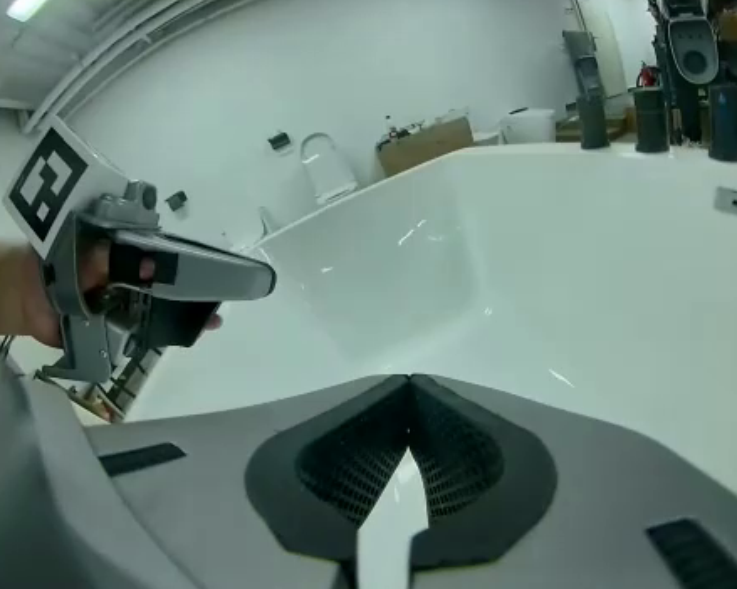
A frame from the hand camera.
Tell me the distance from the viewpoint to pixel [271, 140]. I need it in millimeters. 2015 millimeters.
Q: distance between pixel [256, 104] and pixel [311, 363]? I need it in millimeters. 2349 millimeters.
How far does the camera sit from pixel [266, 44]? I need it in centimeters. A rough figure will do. 160 centimeters.
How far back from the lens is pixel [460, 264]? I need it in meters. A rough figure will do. 0.71 meters.
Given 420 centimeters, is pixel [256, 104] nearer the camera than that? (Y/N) Y.
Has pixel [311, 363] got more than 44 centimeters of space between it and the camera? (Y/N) Y.
